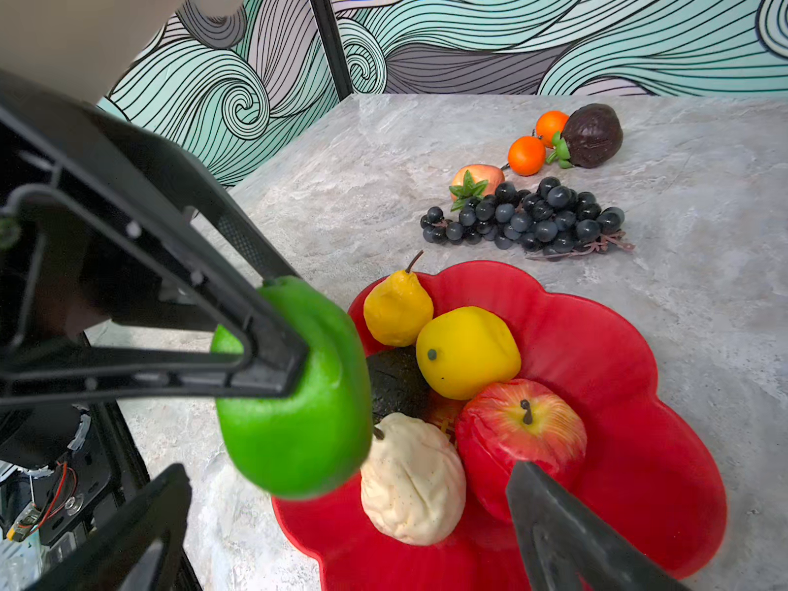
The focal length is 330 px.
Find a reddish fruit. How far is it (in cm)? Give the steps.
Position in the image: (517, 423)
Endpoints: (466, 473), (572, 409)
Size in pixels = sqrt((572 - 466)**2 + (473 - 409)**2) = 124 px
True size ~ 6.8 cm
Depth = focal length * true size / size in pixels = 330 * 6.8 / 124 = 18.1 cm
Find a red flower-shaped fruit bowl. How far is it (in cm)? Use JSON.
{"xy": [648, 483], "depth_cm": 17.9}
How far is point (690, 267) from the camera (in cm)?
28.1
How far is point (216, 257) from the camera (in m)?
0.077
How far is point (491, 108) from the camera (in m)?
0.552
